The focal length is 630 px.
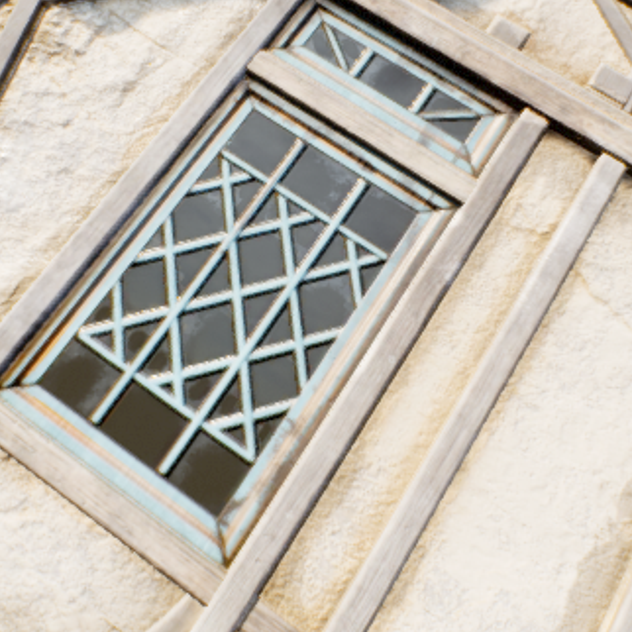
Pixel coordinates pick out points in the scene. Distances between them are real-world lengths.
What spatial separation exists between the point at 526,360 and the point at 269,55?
1363 millimetres

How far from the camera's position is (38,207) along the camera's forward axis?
206cm

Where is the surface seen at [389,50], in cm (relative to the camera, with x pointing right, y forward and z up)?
(27, 221, 99)

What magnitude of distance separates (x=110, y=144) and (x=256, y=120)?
0.51 metres

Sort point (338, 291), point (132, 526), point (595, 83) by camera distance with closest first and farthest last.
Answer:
point (132, 526) < point (338, 291) < point (595, 83)

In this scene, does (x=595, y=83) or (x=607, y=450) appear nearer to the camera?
(x=607, y=450)

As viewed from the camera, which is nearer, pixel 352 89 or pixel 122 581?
pixel 122 581

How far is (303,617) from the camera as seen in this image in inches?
74.8

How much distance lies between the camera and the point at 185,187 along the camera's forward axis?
2.10 meters

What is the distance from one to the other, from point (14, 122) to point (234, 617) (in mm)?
1728

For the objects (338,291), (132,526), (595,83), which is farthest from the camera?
(595,83)

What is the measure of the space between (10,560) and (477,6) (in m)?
2.51

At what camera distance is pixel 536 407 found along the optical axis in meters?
2.02

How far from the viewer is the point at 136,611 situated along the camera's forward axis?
1.88 meters

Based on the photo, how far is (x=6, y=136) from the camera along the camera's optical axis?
210 cm

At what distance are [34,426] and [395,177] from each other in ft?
4.58

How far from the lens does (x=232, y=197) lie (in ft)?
6.88

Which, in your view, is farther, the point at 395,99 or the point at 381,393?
the point at 395,99

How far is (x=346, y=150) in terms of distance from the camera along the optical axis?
2140 millimetres

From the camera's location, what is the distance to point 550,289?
6.71 feet

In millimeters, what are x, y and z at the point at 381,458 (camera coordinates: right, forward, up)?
(199, 1977, -415)

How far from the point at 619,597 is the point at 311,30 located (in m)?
2.08

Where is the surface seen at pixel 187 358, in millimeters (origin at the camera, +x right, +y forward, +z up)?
(-404, 2003, -119)
